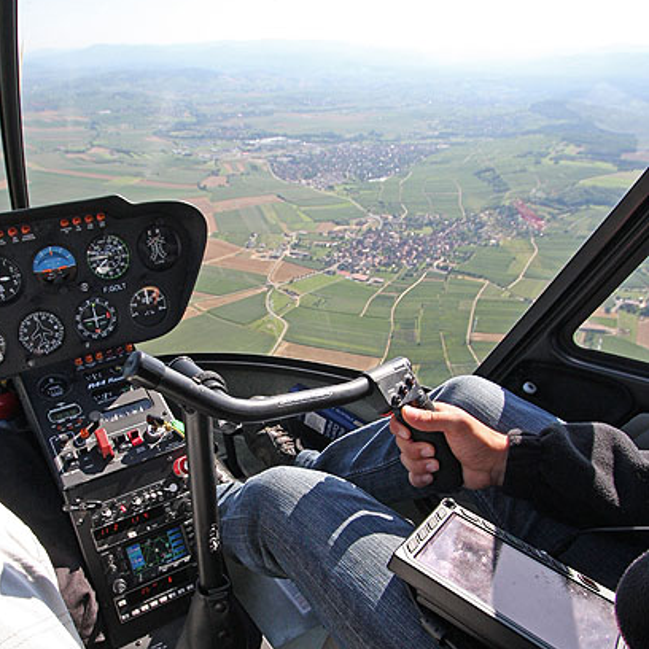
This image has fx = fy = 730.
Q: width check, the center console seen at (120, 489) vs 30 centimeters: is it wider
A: no
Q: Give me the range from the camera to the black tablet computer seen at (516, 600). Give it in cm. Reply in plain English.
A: Roughly 52.8 centimeters.
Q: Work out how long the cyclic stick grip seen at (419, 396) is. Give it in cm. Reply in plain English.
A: I make the cyclic stick grip seen at (419, 396) about 12.8 centimeters.
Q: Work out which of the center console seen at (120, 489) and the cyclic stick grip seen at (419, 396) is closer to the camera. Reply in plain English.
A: The cyclic stick grip is nearer.
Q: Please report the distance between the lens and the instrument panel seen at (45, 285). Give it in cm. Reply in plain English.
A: I'd say 109.6 centimeters.
